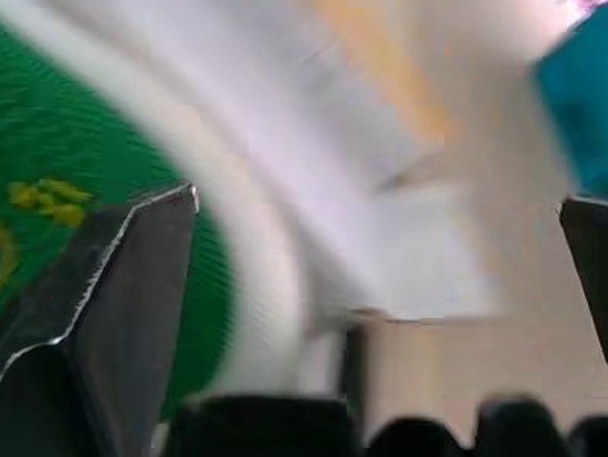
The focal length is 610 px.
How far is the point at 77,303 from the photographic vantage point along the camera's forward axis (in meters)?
0.064

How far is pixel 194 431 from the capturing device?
0.175 ft

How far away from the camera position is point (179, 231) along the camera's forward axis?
0.098 m

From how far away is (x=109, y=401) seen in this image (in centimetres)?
6.8

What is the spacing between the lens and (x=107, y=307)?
0.067 meters

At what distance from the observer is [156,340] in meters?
0.084

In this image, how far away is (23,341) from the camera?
0.060 m

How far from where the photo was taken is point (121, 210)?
3.08 inches

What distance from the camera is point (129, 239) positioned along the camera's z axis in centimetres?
7.4

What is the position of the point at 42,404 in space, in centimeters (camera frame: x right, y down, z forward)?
(-2.6, 1.7, 6.2)
